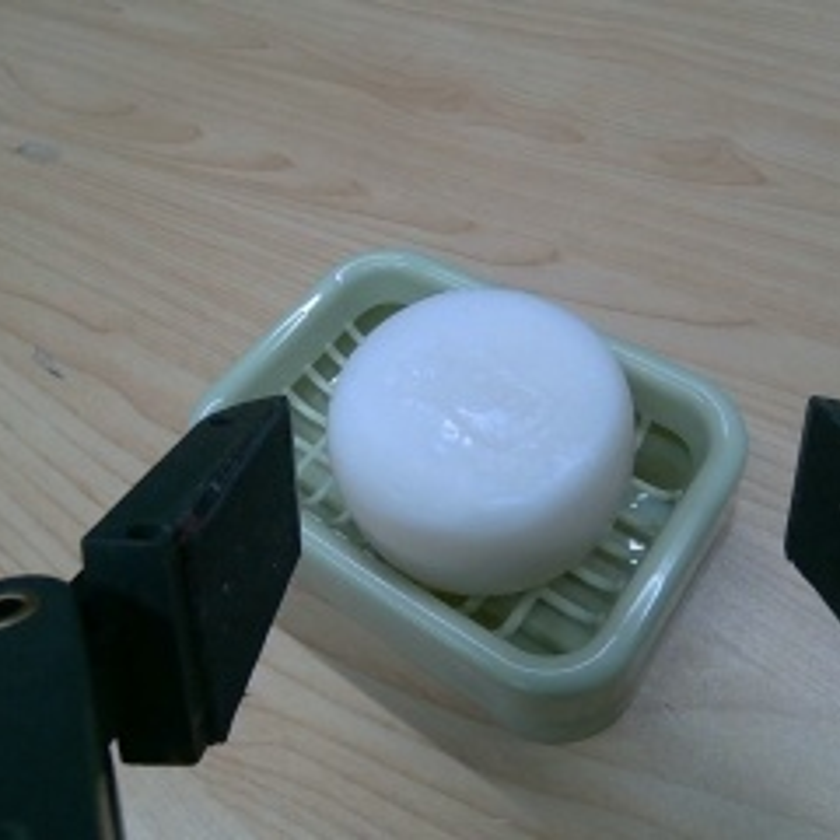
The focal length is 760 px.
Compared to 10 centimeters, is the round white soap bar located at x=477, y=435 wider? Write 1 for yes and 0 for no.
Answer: 0
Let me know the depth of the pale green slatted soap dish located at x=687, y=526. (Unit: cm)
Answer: 15.6
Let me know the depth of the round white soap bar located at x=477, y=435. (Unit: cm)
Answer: 15.1
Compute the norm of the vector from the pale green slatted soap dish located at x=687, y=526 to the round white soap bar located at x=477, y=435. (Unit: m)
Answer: 0.047
